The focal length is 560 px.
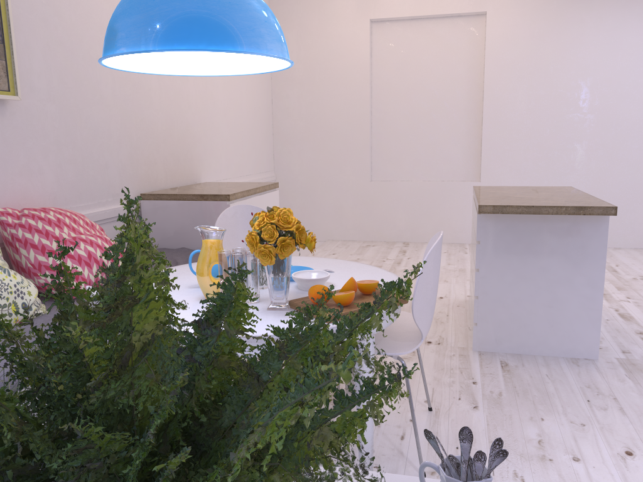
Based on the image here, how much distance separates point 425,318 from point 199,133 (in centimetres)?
329

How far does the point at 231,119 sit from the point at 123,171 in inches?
75.0

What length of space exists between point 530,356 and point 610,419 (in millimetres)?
708

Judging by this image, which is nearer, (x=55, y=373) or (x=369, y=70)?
(x=55, y=373)

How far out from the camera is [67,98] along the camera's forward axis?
10.3 feet

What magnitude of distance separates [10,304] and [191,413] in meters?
2.02

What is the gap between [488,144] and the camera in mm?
6046

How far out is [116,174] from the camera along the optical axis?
11.8 ft

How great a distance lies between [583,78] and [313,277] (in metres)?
4.81

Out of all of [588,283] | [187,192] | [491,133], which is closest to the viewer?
[588,283]

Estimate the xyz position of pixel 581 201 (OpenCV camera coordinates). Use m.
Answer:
(1.37, -0.21, 2.93)

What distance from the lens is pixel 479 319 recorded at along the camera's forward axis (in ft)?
10.2

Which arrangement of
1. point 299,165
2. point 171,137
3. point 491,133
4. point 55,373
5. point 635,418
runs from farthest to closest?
point 299,165, point 491,133, point 171,137, point 635,418, point 55,373

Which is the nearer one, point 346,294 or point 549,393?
point 346,294

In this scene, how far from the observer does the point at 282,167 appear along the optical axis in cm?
664

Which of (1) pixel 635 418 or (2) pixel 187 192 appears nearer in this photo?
(1) pixel 635 418

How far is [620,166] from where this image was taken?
5781 millimetres

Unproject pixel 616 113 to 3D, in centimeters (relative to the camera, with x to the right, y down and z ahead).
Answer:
(302, -130, 570)

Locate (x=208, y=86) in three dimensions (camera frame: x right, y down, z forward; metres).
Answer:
(-0.99, -1.35, 4.88)

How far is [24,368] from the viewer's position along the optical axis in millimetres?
482

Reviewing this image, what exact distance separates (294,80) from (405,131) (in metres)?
1.40

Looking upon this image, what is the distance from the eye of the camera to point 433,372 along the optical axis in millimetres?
2859

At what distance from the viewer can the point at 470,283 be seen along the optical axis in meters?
3.88
